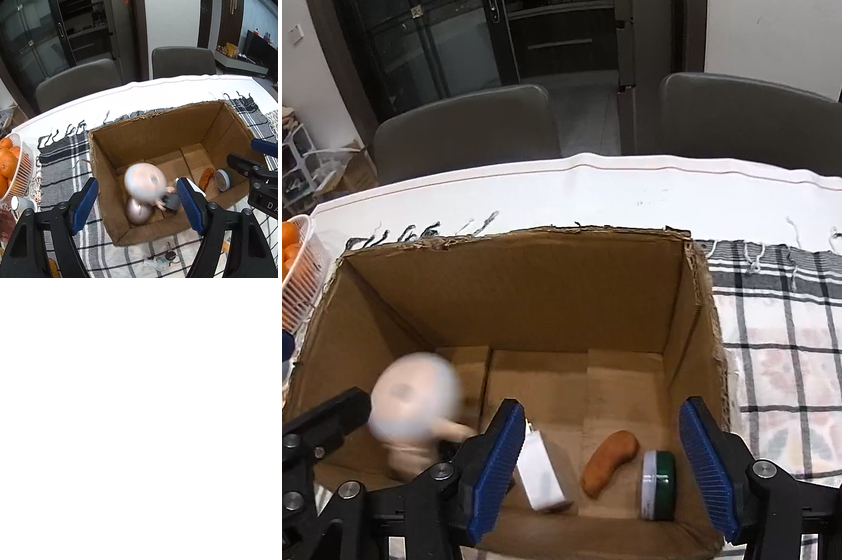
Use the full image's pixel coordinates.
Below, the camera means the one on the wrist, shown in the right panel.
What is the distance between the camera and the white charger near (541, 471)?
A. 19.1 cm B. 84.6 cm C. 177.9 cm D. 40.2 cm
A

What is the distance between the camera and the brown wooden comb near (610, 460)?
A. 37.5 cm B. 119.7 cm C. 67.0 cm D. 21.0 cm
D

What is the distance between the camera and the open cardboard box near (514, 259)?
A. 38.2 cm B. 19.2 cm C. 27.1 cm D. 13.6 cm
B

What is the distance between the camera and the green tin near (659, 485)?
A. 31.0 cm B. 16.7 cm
B

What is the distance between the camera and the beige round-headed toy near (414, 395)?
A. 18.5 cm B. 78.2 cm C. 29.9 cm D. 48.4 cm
A

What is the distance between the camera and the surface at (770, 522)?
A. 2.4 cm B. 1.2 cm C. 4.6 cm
C

